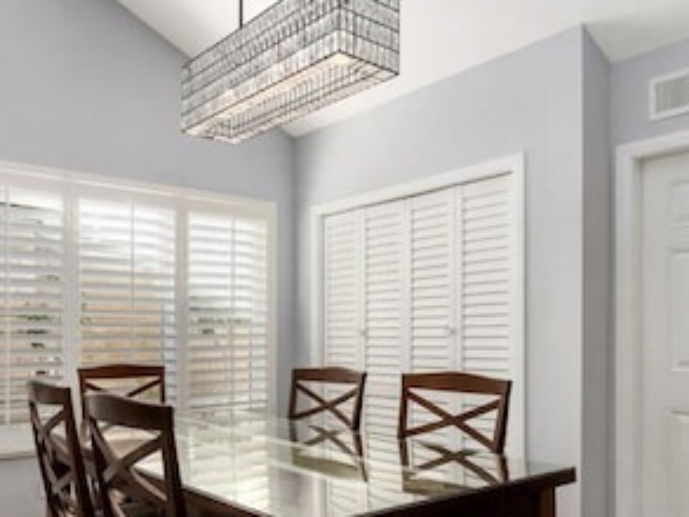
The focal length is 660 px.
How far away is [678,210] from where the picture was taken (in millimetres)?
3198

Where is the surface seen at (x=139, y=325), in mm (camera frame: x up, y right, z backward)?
(-393, -1188, -3697)

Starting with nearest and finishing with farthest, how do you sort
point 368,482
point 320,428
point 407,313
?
1. point 368,482
2. point 320,428
3. point 407,313

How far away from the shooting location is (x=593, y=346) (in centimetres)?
315

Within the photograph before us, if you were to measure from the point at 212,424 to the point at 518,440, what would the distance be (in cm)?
150

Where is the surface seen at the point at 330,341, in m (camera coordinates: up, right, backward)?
(-0.56, -0.11, -4.33)

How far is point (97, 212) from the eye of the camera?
3603 mm

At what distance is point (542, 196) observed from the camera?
330 centimetres

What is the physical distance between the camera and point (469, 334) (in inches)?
140

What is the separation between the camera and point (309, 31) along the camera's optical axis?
205 centimetres

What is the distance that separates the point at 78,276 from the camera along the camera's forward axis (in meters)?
3.49

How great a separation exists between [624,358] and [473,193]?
1.09 m

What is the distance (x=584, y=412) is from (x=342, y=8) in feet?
6.80

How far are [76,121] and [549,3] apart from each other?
2.41m

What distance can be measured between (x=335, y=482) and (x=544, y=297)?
178 cm

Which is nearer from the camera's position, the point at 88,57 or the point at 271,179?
the point at 88,57

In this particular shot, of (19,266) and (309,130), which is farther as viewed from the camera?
(309,130)

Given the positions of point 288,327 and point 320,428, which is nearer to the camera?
point 320,428

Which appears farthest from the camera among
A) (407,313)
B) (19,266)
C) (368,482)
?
(407,313)

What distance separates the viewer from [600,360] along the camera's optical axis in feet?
10.5

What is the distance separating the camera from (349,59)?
2063 millimetres

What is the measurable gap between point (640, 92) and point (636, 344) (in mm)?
1146

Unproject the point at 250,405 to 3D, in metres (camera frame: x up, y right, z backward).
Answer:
(-0.96, -0.62, -4.17)
